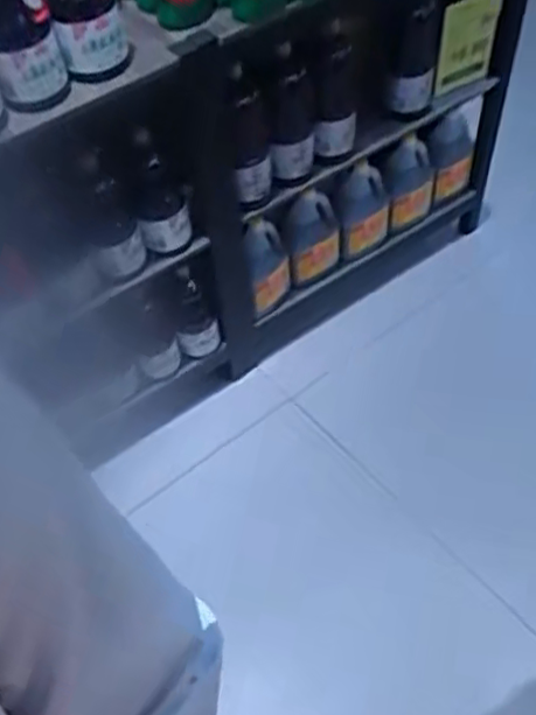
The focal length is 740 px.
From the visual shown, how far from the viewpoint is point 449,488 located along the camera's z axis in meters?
2.063

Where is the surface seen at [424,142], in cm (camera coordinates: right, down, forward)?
(35.1, -48.0, 170.0)

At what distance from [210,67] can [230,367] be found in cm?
71.6

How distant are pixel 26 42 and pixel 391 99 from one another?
2.734ft

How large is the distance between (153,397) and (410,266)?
80.7 cm

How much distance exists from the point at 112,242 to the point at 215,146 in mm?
248

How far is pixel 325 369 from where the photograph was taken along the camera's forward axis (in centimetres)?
193.9

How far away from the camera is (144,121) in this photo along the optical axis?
48.91 inches

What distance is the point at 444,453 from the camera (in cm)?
202.1

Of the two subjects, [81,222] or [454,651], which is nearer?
[81,222]

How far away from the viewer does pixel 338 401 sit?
198.8 cm

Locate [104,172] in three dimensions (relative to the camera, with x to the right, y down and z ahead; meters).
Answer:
(-0.276, -0.312, 1.273)

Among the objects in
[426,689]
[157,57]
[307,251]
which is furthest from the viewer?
[307,251]

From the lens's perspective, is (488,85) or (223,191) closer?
(223,191)

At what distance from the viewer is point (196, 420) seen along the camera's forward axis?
5.793 feet

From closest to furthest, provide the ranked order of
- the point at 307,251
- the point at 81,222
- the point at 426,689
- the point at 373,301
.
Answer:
the point at 81,222 < the point at 426,689 < the point at 307,251 < the point at 373,301

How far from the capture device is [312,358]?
1907mm

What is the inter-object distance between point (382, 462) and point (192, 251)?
0.892 m

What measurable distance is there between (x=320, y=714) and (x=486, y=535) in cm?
85.0

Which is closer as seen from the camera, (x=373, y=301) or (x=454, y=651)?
(x=454, y=651)

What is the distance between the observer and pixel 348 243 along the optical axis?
177.9cm

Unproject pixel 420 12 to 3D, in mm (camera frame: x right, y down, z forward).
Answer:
(286, -644, 1433)

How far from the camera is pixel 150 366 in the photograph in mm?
1654
